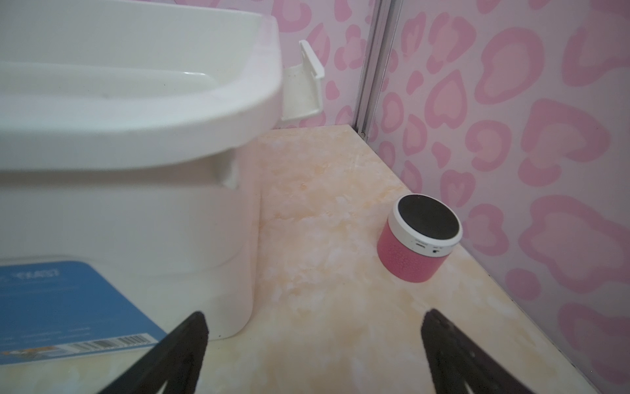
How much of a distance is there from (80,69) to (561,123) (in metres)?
0.463

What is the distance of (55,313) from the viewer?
4.15 inches

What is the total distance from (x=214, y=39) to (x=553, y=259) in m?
0.403

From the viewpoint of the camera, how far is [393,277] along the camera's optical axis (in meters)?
0.218

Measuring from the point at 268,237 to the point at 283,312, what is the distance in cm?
7.6

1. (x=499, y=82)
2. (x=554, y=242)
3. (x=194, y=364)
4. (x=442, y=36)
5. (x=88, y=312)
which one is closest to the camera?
(x=194, y=364)

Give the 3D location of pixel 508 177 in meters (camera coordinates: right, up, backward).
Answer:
(0.229, 0.022, -0.259)

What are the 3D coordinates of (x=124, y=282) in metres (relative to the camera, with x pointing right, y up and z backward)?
(-0.083, -0.035, -0.097)

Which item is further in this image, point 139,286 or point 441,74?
point 441,74

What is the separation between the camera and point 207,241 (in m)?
0.088

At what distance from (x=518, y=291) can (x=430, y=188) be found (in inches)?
6.52

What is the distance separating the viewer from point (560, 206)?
0.723 feet

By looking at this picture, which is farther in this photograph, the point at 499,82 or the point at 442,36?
the point at 442,36

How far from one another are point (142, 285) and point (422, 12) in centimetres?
45.3

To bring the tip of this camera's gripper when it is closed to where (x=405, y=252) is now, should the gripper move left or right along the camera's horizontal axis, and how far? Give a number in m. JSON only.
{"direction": "right", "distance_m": 0.084}

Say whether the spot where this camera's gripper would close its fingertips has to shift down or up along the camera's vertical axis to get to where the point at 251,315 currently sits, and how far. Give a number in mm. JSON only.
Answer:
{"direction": "down", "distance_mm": 40}

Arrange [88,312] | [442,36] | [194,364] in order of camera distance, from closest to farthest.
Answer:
[194,364] → [88,312] → [442,36]

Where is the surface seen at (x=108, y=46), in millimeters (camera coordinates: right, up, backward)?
(-191, 132, -205)

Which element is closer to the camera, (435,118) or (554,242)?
(554,242)

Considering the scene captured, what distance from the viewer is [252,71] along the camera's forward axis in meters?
0.066

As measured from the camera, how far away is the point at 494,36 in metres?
0.254

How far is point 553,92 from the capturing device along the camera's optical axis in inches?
8.44

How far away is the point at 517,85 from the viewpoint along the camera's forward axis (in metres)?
0.240

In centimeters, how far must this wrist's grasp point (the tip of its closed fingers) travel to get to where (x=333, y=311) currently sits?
10.5

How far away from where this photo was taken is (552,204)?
22.6cm

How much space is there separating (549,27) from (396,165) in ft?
0.830

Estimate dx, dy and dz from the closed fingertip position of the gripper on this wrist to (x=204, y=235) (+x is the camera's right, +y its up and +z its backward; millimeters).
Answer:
(-41, 37, 9)
